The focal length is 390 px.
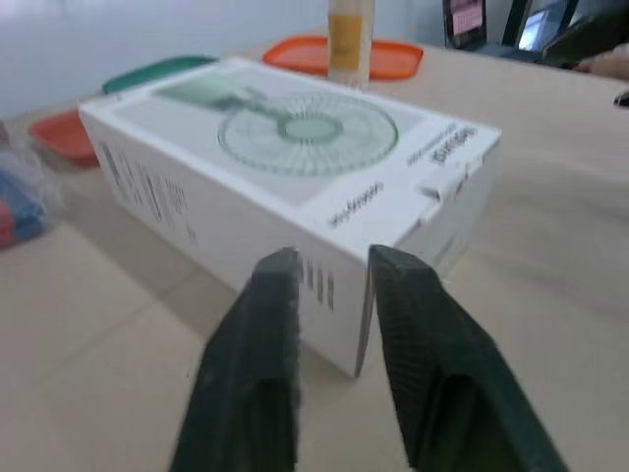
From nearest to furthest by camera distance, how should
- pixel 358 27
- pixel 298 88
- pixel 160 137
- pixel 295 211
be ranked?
pixel 295 211 < pixel 160 137 < pixel 298 88 < pixel 358 27

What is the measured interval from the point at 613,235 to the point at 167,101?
13.83 inches

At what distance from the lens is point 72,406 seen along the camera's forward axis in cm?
19.3

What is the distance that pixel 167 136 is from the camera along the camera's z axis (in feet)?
0.77

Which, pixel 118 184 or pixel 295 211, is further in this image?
pixel 118 184

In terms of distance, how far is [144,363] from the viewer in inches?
8.34

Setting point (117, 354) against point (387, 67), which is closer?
point (117, 354)

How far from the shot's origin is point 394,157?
21.2cm

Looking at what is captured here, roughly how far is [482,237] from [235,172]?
195 millimetres

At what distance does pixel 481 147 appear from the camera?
216 millimetres

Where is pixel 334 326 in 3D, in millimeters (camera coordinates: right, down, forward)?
(9, 45, 190)

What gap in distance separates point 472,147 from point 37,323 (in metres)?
0.28

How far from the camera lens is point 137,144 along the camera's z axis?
0.23 m

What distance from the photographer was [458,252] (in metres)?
0.26

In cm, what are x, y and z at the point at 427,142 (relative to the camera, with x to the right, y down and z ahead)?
(6.5, -5.4, 22.4)

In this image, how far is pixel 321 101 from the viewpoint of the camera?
0.28m

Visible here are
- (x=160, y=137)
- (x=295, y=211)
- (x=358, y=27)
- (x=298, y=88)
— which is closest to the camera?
(x=295, y=211)

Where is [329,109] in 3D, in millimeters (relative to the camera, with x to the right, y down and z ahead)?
(9, -86, 265)

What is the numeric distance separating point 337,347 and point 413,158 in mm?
109

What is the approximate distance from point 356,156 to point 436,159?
4.4cm

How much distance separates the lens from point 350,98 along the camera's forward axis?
27.9cm

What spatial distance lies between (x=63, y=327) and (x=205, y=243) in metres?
0.10
